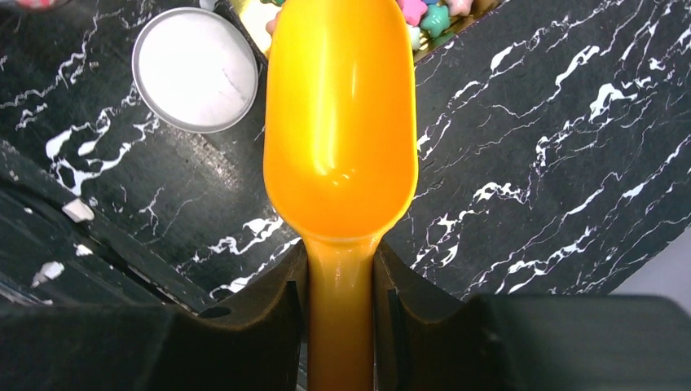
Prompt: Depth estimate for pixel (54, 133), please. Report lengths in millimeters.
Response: About 253 millimeters.

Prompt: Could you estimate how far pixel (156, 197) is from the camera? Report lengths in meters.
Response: About 0.284 meters.

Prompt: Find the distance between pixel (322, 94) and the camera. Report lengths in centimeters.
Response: About 14.3 centimeters.

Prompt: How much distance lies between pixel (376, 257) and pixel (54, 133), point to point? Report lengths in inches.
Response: About 10.6 inches.

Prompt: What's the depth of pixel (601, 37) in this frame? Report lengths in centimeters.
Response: About 32.9 centimeters.

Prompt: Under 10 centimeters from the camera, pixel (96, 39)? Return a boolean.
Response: False

